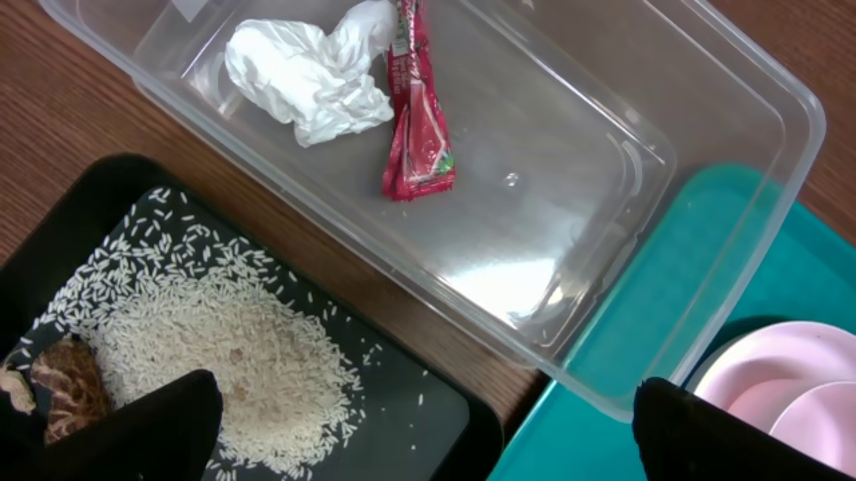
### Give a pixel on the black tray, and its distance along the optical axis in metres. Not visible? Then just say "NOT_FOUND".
column 442, row 428, 0.278 m

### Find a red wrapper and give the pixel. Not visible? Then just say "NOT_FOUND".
column 415, row 120

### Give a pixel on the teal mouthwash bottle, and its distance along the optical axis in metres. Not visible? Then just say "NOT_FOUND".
NOT_FOUND

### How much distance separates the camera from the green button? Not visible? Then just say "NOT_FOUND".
NOT_FOUND

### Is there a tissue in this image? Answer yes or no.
Yes.

